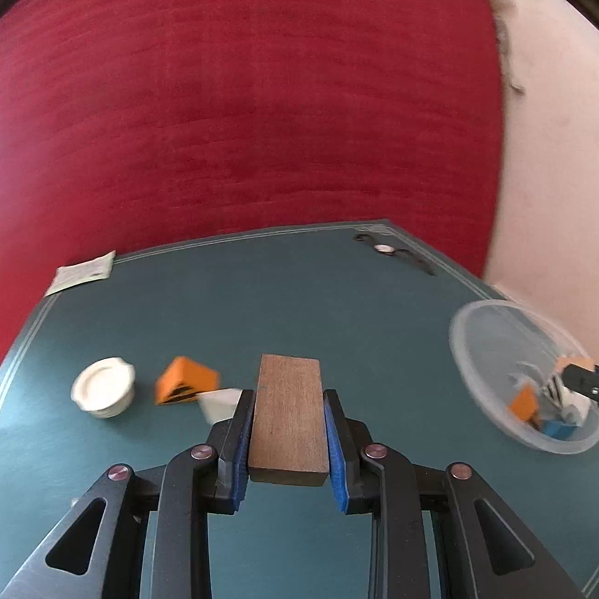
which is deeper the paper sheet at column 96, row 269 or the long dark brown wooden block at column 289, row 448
Farther: the paper sheet
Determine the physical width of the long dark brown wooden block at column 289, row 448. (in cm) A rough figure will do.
Around 3 cm, I'd say.
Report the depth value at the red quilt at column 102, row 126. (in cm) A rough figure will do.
I'd say 36 cm.
